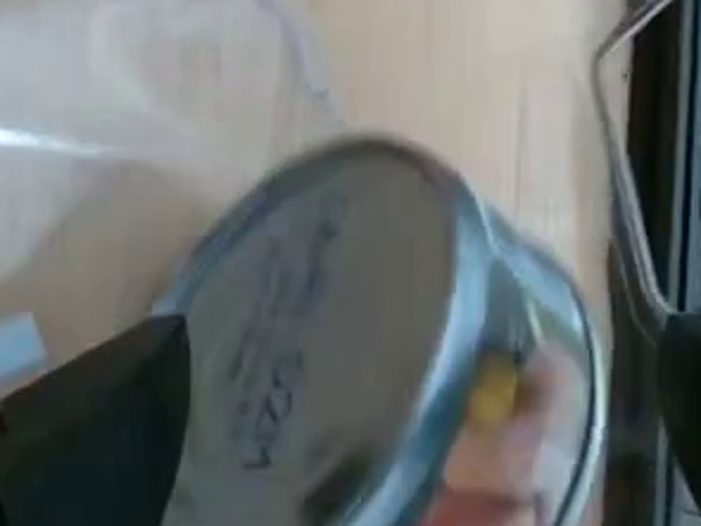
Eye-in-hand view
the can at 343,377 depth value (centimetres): 10
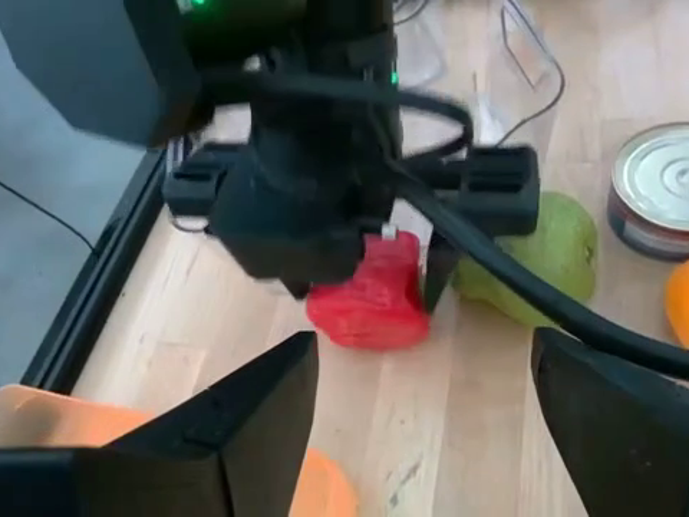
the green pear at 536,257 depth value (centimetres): 26
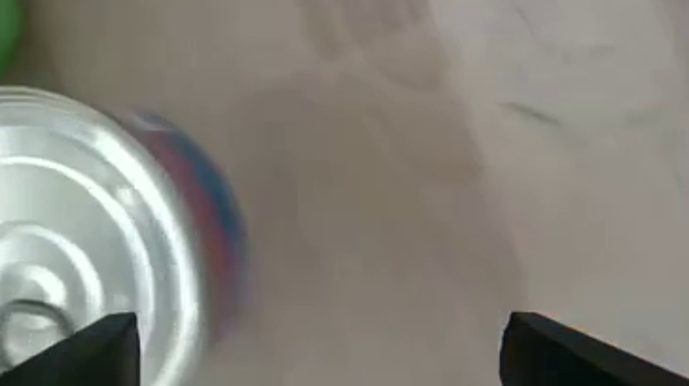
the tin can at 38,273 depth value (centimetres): 12
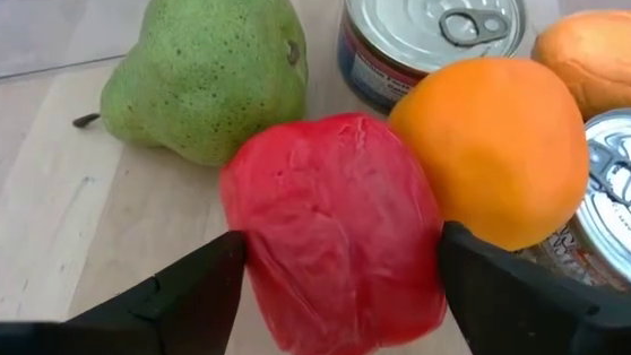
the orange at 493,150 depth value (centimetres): 11
